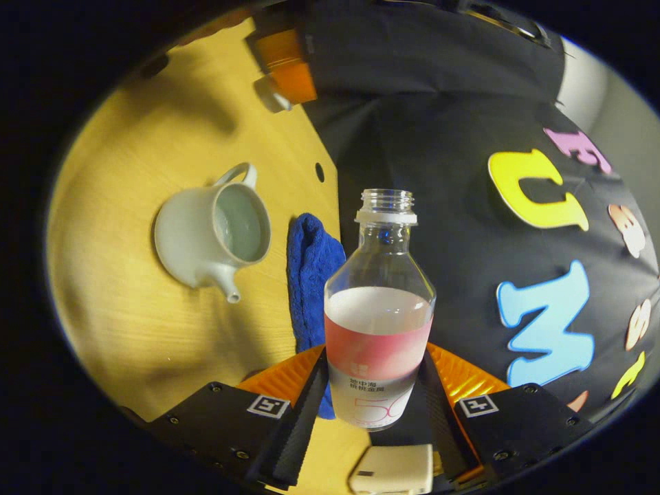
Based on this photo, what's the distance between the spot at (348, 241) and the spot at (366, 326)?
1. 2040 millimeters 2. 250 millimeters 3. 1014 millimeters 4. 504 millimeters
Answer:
4. 504 millimeters
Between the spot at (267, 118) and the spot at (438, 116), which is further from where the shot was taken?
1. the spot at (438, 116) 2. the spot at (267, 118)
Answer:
1. the spot at (438, 116)
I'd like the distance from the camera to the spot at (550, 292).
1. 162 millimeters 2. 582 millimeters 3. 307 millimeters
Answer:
3. 307 millimeters
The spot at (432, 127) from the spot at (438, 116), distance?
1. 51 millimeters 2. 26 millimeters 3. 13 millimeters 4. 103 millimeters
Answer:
4. 103 millimeters
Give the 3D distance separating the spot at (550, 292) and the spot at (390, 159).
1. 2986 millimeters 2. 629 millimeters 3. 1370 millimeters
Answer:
2. 629 millimeters
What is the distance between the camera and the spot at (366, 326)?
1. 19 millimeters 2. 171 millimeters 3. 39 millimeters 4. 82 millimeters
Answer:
4. 82 millimeters
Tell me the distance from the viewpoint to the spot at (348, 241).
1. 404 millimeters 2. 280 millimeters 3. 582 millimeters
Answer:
3. 582 millimeters
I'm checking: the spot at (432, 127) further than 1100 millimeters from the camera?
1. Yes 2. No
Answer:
2. No
